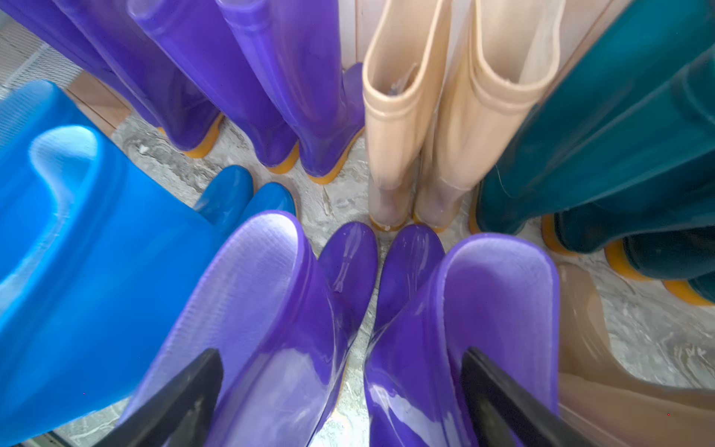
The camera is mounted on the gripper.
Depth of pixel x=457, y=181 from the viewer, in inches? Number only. 9.3
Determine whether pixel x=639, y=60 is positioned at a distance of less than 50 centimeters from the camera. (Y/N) Y
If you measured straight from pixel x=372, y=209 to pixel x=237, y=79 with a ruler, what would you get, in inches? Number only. 8.7
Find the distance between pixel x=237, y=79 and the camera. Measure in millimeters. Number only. 284
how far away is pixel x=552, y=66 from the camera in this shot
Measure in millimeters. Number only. 134
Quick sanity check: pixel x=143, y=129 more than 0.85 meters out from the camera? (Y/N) N
